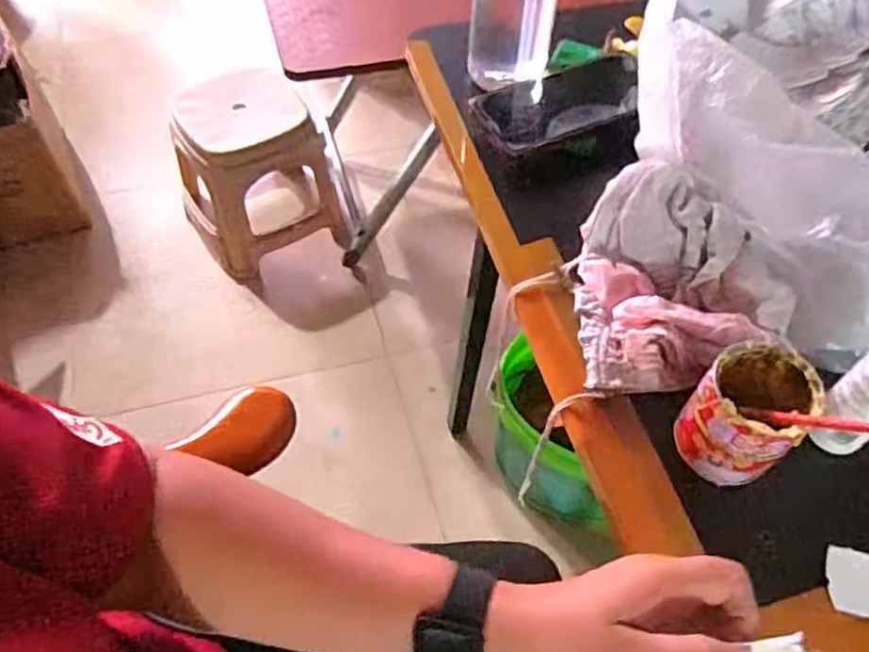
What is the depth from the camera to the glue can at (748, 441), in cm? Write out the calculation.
Edges: (795, 352), (701, 478)
True size across the line of sight ≈ 9.6 cm
Size in the image = √((795 - 701)² + (478 - 352)²) = 157 px
Focal length ≈ 680 px
Depth = focal length · true size / size in the image = 680 · 9.6 / 157 = 41.6 cm
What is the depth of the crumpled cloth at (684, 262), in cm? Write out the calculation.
Edges: (656, 160), (656, 393)
True size across the line of sight ≈ 16.0 cm
Size in the image = 393 - 160 = 233 px
Depth = focal length · true size / size in the image = 680 · 16.0 / 233 = 46.7 cm
